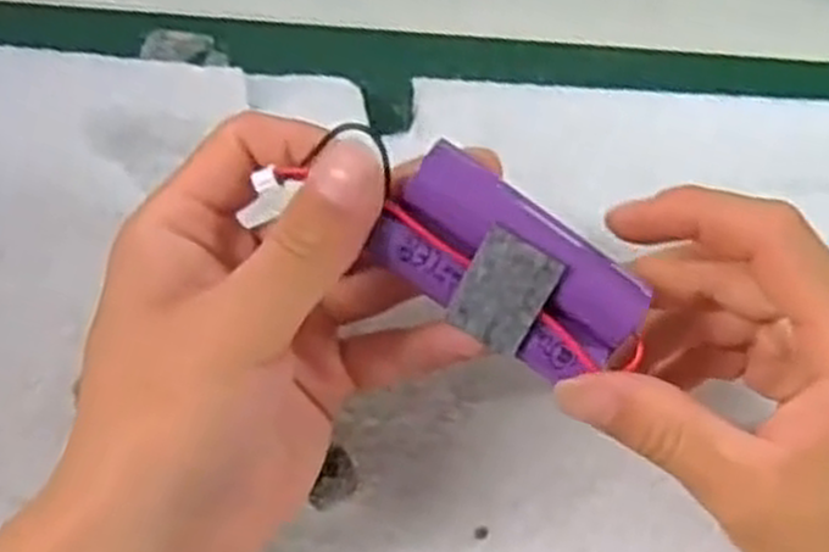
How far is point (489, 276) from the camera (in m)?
0.235
